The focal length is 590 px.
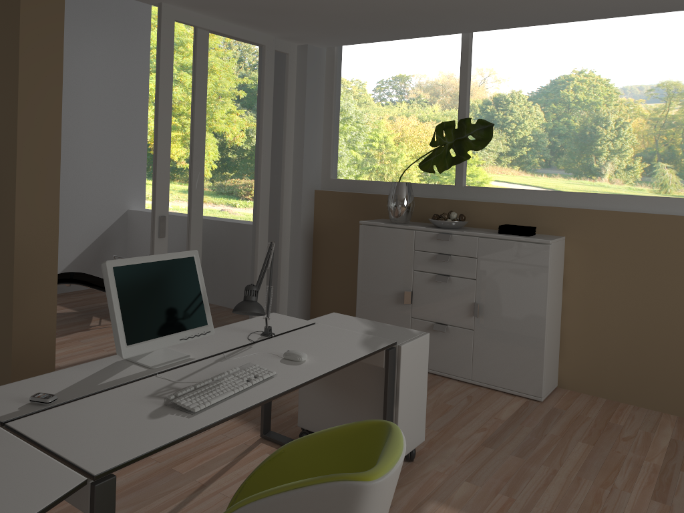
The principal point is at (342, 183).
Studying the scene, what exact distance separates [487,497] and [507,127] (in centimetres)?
270

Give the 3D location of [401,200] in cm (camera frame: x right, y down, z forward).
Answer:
(46, 13, 462)

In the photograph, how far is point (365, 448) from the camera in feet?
5.59

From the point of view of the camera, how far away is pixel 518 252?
159 inches

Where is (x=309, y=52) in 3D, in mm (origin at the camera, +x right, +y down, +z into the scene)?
(-295, -1195, 5348)

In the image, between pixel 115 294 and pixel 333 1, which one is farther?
pixel 333 1

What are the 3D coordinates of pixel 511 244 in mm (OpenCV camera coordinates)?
(1174, 421, 4059)

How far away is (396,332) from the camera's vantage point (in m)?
3.07

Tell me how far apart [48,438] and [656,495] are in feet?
9.01

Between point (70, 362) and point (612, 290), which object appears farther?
point (70, 362)

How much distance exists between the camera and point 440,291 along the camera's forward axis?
4.37 m

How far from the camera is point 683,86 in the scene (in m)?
3.89

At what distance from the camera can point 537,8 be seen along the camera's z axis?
3877 millimetres

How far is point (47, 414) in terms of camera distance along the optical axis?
1.90m

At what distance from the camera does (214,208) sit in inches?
182

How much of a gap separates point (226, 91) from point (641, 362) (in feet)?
11.7

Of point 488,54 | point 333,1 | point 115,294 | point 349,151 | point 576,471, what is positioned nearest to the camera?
point 115,294

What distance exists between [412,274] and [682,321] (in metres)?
1.81

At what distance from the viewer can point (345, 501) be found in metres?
1.38

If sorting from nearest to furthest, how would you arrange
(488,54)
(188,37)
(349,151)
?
(188,37), (488,54), (349,151)

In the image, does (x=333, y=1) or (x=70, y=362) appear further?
(x=70, y=362)

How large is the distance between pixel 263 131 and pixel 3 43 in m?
2.12

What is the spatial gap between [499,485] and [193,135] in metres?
3.05
